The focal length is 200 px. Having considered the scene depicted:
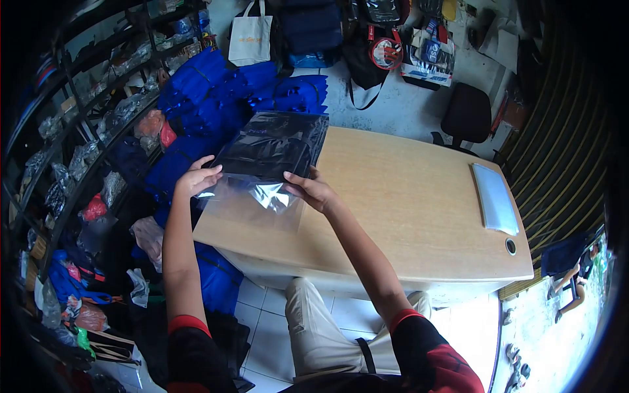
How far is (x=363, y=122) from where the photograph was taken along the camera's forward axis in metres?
1.587

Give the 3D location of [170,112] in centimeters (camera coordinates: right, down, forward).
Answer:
(-83.0, -54.9, 87.4)

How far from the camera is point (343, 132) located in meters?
0.745

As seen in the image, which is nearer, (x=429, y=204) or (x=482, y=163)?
(x=429, y=204)

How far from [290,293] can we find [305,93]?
0.857 meters

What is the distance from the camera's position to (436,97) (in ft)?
3.839

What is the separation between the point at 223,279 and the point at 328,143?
0.804 metres

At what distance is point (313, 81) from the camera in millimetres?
992

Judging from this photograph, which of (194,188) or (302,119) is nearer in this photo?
(194,188)

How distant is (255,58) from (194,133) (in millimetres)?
665

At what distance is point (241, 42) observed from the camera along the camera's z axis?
0.978 meters

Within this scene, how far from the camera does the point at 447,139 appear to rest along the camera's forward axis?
1.446 metres

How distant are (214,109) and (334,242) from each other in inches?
42.72

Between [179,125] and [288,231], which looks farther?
[179,125]

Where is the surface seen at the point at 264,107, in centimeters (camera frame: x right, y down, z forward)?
(-24.5, -50.3, 92.4)

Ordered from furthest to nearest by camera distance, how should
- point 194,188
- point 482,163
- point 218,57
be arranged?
point 218,57 > point 482,163 > point 194,188

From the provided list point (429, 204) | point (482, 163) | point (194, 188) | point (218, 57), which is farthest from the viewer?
point (218, 57)

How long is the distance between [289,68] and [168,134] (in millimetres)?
968

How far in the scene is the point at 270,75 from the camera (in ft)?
3.636

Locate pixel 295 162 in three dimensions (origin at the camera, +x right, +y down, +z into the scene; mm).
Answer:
(-43, -112, 507)

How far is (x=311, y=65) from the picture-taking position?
1.136 meters

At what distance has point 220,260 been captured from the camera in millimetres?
828

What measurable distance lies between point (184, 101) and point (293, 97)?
58.6 cm
